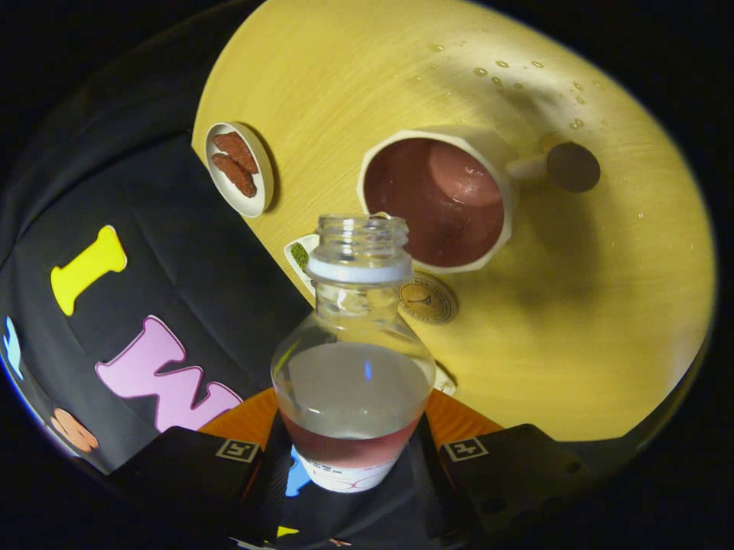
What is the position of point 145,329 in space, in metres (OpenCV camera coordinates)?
(-0.545, 0.148, 0.422)

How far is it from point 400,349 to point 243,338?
0.58m

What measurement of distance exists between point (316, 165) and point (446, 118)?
0.543ft

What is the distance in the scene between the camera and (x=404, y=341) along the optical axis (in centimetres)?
8.8

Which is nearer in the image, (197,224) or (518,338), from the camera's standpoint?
(518,338)

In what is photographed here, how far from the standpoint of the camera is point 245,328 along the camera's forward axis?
55.9cm

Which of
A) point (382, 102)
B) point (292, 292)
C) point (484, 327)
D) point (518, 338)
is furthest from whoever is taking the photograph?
point (292, 292)

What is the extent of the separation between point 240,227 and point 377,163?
59.9cm

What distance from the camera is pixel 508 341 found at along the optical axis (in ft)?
0.88

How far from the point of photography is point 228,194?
0.41 metres

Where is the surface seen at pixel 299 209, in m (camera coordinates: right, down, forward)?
(-0.099, -0.112, 0.351)

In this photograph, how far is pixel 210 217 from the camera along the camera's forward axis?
570 mm

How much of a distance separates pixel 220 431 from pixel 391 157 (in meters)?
0.18

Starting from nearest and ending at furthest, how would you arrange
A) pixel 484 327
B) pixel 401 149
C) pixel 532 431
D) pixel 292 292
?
pixel 532 431
pixel 401 149
pixel 484 327
pixel 292 292

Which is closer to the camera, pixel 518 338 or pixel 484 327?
pixel 518 338

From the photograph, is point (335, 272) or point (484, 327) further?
point (484, 327)

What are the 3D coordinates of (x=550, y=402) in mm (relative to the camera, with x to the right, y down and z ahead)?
(303, 230, 269)

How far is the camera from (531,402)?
0.994ft

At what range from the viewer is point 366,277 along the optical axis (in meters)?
0.08

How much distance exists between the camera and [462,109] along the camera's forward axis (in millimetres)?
140

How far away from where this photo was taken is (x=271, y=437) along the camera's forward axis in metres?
0.08

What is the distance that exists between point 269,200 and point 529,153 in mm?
341

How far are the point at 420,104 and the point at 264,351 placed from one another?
2.102ft
